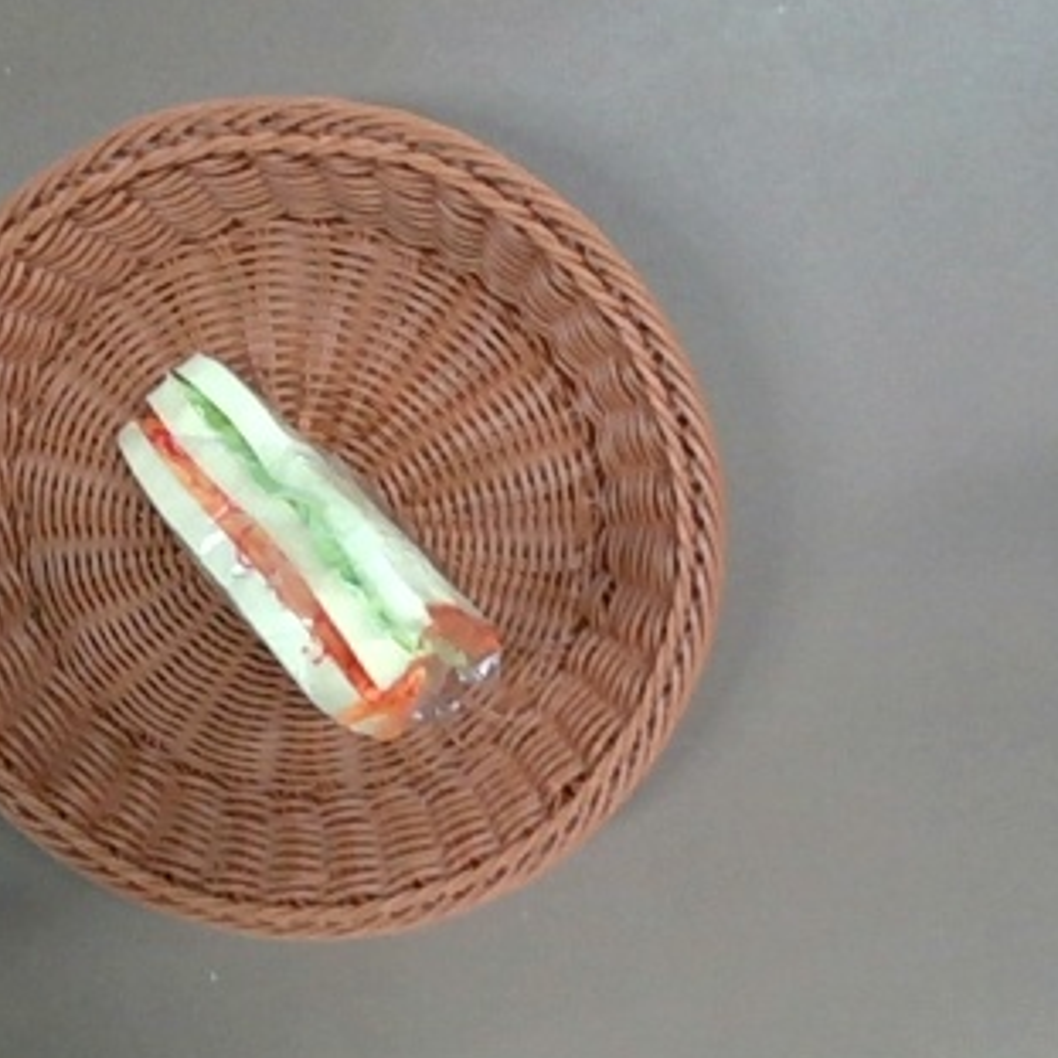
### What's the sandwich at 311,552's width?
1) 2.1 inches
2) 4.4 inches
1) 2.1 inches

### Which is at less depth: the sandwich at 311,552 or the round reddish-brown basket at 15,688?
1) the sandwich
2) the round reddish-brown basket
1) the sandwich

